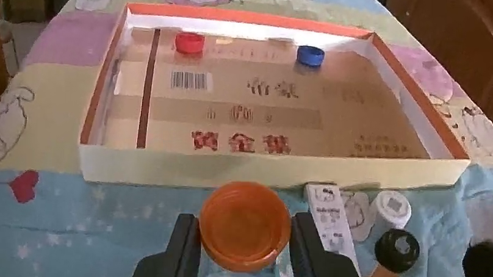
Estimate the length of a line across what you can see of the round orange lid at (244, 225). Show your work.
Real size ≈ 3.0 cm
Edges: (244, 182), (244, 273)
Size in the image = 273 - 182 = 91 px
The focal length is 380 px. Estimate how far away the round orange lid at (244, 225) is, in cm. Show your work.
Distance = focal length * real size / size in the image = 380 * 3.0 / 91 = 12.5 cm
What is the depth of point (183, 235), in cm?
10.6
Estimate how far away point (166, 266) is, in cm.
9.2
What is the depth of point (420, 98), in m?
0.35
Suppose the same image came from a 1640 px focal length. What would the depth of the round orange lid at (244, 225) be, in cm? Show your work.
Distance = focal length * real size / size in the image = 1640 * 3.0 / 91 = 54.1 cm
